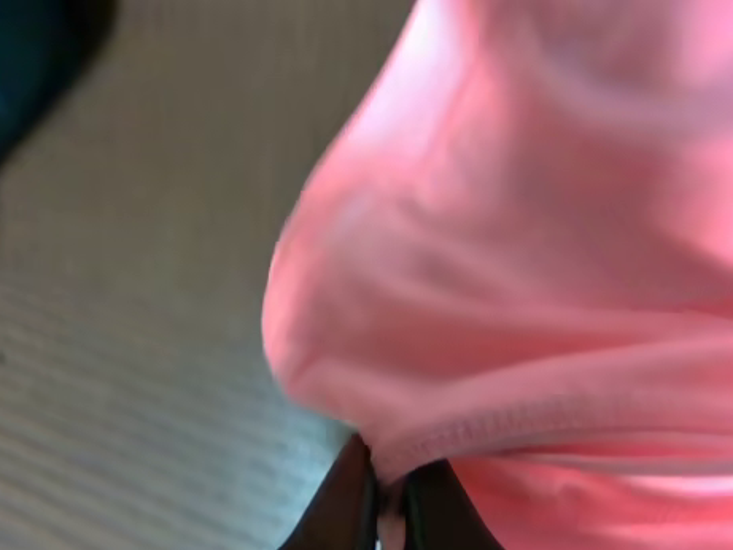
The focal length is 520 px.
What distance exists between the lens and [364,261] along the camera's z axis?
0.427ft

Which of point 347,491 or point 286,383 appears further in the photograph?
point 286,383

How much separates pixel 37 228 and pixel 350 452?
12.3 centimetres

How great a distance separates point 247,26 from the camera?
0.14 meters

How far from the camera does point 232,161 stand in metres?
0.14

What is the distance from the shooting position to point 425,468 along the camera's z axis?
0.08 meters

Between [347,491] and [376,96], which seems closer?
[347,491]

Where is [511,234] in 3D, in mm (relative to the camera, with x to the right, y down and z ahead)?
(35, -10, 125)

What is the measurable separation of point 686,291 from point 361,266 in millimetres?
76

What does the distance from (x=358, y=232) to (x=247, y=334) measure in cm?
4.2

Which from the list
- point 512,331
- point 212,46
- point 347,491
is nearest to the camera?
point 347,491

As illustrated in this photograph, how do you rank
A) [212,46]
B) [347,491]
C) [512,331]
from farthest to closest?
[212,46] → [512,331] → [347,491]

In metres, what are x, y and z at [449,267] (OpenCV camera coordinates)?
(0.021, -0.002, 0.128)

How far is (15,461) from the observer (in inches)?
5.99

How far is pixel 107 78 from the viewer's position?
0.15 m

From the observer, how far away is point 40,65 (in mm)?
130

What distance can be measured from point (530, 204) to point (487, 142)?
1.8 centimetres

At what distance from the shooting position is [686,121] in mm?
114

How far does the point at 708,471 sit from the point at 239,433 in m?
0.12

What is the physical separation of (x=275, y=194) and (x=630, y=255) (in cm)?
9.1

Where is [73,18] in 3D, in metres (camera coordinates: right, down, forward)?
(-0.075, -0.066, 0.134)

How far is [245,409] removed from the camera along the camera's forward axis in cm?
14.2
